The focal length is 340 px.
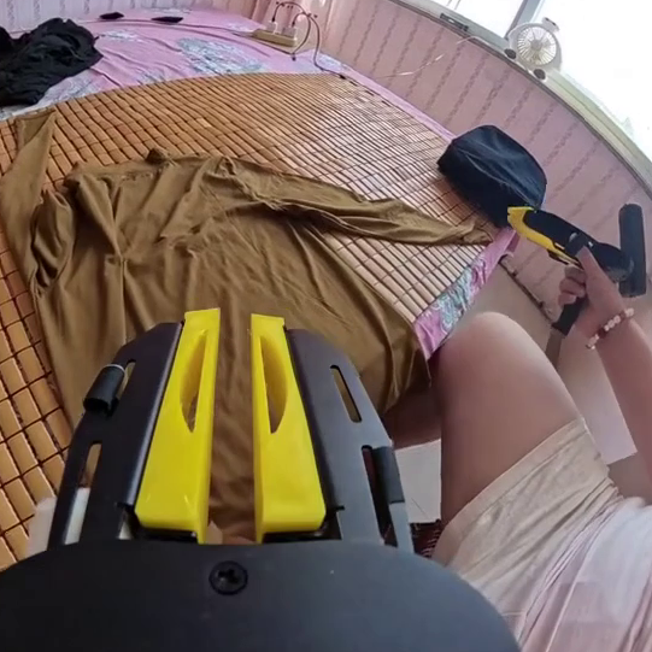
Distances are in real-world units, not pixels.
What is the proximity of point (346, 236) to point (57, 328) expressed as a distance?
47.2 centimetres

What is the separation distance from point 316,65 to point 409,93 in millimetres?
767

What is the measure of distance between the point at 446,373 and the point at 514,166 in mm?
704

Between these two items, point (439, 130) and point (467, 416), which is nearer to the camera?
point (467, 416)

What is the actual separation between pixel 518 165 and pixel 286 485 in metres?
1.12

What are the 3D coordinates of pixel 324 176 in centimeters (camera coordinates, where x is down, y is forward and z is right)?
(-31.0, 67.7, 0.7)

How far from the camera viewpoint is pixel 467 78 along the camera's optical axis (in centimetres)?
148.4

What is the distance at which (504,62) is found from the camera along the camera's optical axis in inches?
52.85

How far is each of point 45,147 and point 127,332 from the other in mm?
451

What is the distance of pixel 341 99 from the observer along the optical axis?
3.298 ft

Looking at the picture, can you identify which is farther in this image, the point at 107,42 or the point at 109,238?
the point at 107,42

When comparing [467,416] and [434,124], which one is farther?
[434,124]

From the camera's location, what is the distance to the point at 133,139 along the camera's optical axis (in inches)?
21.00

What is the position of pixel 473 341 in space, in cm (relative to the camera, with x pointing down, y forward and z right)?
(2.7, 56.3, 25.1)

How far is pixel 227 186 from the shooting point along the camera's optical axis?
552 millimetres

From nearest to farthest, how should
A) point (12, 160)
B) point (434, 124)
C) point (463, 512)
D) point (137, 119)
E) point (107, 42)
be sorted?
point (463, 512), point (12, 160), point (137, 119), point (107, 42), point (434, 124)

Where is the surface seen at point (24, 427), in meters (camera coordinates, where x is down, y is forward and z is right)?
(0.111, 0.247, -0.300)

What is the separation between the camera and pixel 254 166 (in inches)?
23.90

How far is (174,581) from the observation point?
43 mm

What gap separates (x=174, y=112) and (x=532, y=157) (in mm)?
1038

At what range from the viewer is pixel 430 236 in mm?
691

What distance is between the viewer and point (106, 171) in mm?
453

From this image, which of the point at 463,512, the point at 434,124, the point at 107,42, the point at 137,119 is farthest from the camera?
the point at 434,124
